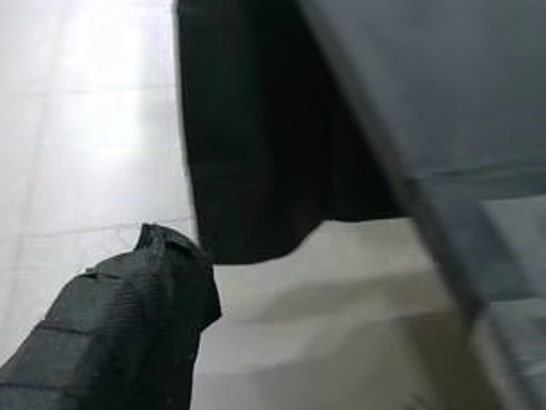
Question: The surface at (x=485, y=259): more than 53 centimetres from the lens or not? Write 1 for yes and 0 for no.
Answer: 0

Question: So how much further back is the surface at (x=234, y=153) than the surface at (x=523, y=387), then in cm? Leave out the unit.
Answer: 68.7

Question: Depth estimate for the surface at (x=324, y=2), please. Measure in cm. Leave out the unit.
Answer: 40.8

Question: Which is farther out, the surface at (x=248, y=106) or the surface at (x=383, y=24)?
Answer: surface at (x=248, y=106)

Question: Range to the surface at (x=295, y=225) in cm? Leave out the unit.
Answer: 95.9

